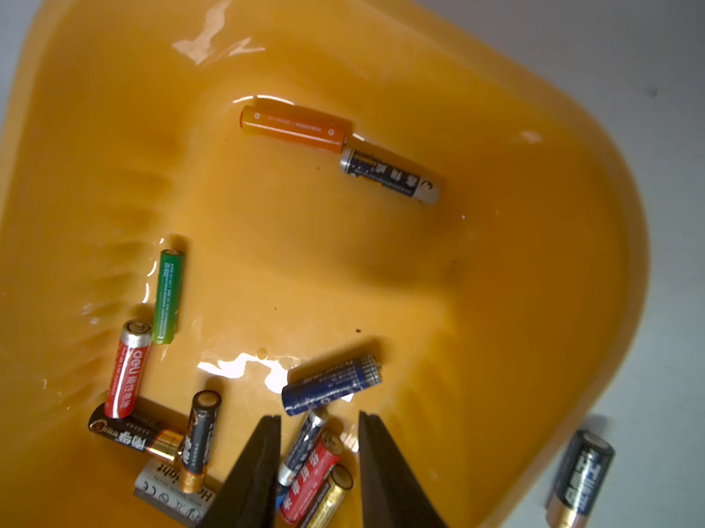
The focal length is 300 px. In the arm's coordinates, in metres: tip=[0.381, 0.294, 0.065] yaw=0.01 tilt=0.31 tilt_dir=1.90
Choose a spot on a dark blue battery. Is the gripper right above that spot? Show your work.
Dark blue battery: at (352, 376)
Spot straight below the gripper: (326, 355)
Offset right in the image ~ 0.012 m
Offset up in the image ~ -0.005 m
Image right, in the arm's axes = (cos(yaw), sin(yaw)) = (cos(0.01), sin(0.01)) = (1.000, 0.010)
Image up, in the arm's axes = (-sin(yaw), cos(yaw)) = (-0.010, 1.000)
Move = offset right * image right + offset up * image up = 0.012 * (1.000, 0.010) + (-0.005) * (-0.010, 1.000) = (0.012, -0.005) m
Goal = tip + move = (0.381, 0.294) + (0.012, -0.005) = (0.393, 0.289) m
Length of the move = sqrt(0.012**2 + (-0.005)**2) = 0.013 m
Lined up (within 0.02 m)? 0.013 < 0.02, so yes
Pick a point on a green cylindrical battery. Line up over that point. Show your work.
Green cylindrical battery: at (170, 279)
Spot straight below the gripper: (326, 355)
Offset right in the image ~ -0.072 m
Offset up in the image ~ 0.035 m
Image right, in the arm's axes = (cos(yaw), sin(yaw)) = (cos(0.01), sin(0.01)) = (1.000, 0.010)
Image up, in the arm's axes = (-sin(yaw), cos(yaw)) = (-0.010, 1.000)
Move = offset right * image right + offset up * image up = -0.072 * (1.000, 0.010) + 0.035 * (-0.010, 1.000) = (-0.072, 0.034) m
Goal = tip + move = (0.381, 0.294) + (-0.072, 0.034) = (0.309, 0.328) m
Length of the move = sqrt((-0.072)**2 + 0.034**2) = 0.080 m
Already lined up (within 0.02 m)? 0.080 >= 0.02, so no
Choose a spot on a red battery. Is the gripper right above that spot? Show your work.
Red battery: at (135, 343)
Spot straight below the gripper: (326, 355)
Offset right in the image ~ -0.091 m
Offset up in the image ~ 0.005 m
Image right, in the arm's axes = (cos(yaw), sin(yaw)) = (cos(0.01), sin(0.01)) = (1.000, 0.010)
Image up, in the arm's axes = (-sin(yaw), cos(yaw)) = (-0.010, 1.000)
Move = offset right * image right + offset up * image up = -0.091 * (1.000, 0.010) + 0.005 * (-0.010, 1.000) = (-0.091, 0.004) m
Goal = tip + move = (0.381, 0.294) + (-0.091, 0.004) = (0.290, 0.298) m
Length of the move = sqrt((-0.091)**2 + 0.004**2) = 0.091 m
Lined up (within 0.02 m)? 0.091 >= 0.02, so no
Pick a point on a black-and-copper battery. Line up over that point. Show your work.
Black-and-copper battery: at (590, 453)
Spot straight below the gripper: (326, 355)
Offset right in the image ~ 0.121 m
Offset up in the image ~ -0.037 m
Image right, in the arm's axes = (cos(yaw), sin(yaw)) = (cos(0.01), sin(0.01)) = (1.000, 0.010)
Image up, in the arm's axes = (-sin(yaw), cos(yaw)) = (-0.010, 1.000)
Move = offset right * image right + offset up * image up = 0.121 * (1.000, 0.010) + (-0.037) * (-0.010, 1.000) = (0.121, -0.036) m
Goal = tip + move = (0.381, 0.294) + (0.121, -0.036) = (0.502, 0.258) m
Length of the move = sqrt(0.121**2 + (-0.036)**2) = 0.126 m
Already lined up (within 0.02 m)? 0.126 >= 0.02, so no
